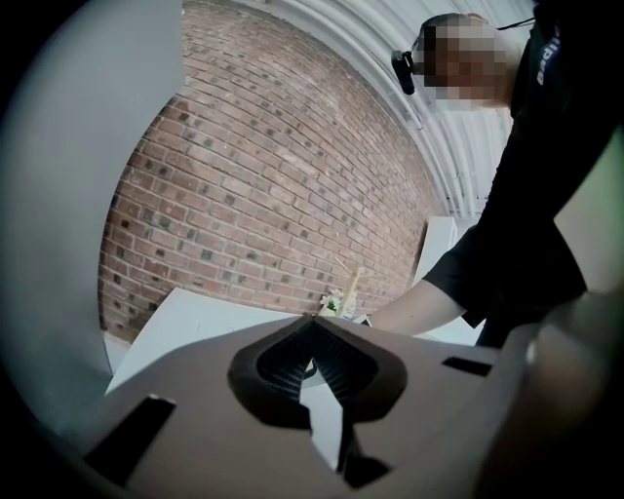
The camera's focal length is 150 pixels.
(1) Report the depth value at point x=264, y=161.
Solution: 0.563 m.
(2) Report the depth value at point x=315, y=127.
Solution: 0.647 m.
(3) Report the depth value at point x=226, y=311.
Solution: 0.499 m.
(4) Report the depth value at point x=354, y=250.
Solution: 0.903 m.
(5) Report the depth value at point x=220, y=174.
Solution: 0.488 m.
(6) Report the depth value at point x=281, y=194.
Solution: 0.625 m.
